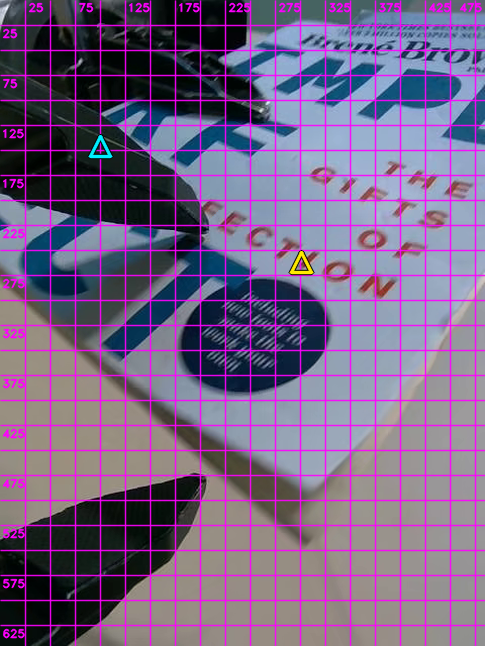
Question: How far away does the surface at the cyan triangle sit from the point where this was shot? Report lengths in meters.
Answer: 0.069 meters

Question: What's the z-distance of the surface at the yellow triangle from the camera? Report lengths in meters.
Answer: 0.101 meters

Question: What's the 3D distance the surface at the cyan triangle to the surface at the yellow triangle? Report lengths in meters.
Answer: 0.052 meters

